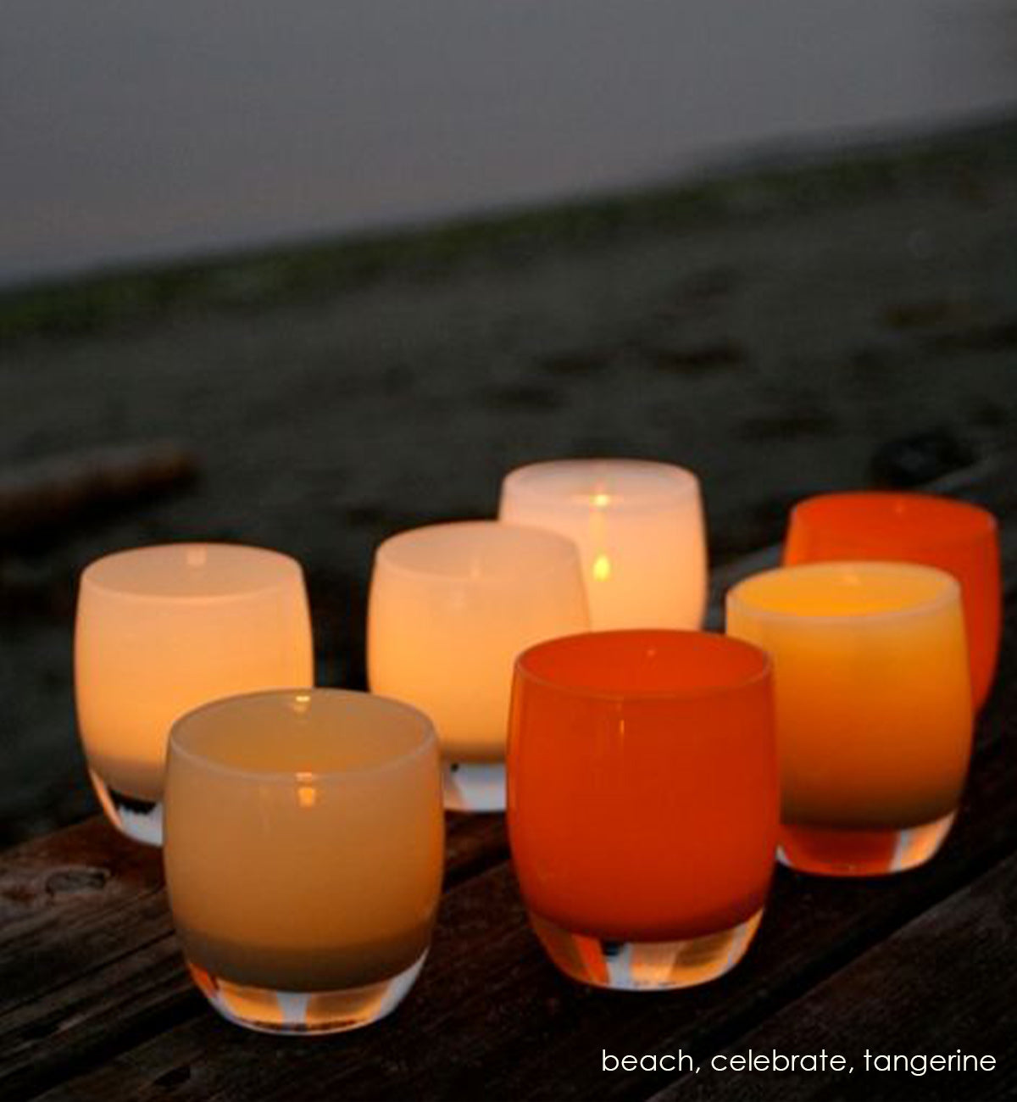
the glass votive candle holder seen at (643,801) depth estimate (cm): 90.9
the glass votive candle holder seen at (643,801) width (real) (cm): 8.3
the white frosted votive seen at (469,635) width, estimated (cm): 8.0
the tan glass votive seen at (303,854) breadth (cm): 8.4
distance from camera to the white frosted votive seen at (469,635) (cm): 108.6
